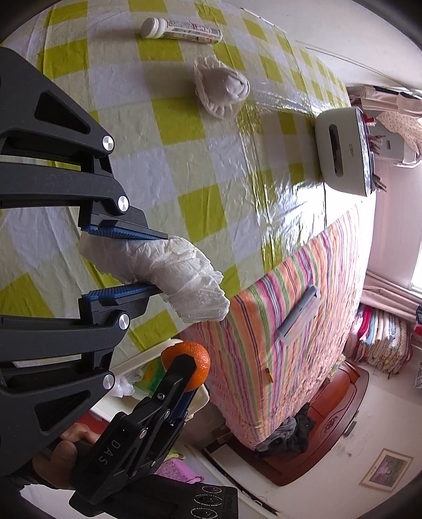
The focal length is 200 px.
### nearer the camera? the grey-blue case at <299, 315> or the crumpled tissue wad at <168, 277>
The nearer one is the crumpled tissue wad.

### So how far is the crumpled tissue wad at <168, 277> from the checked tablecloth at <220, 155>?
They're about 18.2 centimeters apart.

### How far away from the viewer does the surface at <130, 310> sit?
8.4 centimeters.

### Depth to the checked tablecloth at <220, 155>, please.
That's 21.9 centimeters.

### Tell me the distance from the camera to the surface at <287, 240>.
Around 34.9 centimeters.

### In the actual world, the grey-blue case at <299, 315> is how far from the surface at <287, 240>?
Approximately 19.2 centimeters.

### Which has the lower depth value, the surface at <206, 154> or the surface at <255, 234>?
the surface at <206, 154>

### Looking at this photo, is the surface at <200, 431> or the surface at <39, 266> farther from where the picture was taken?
My answer is the surface at <200, 431>.

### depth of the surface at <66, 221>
The surface at <66, 221> sits about 14.0 centimeters away.

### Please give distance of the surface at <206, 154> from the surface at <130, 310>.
Approximately 19.3 centimeters.

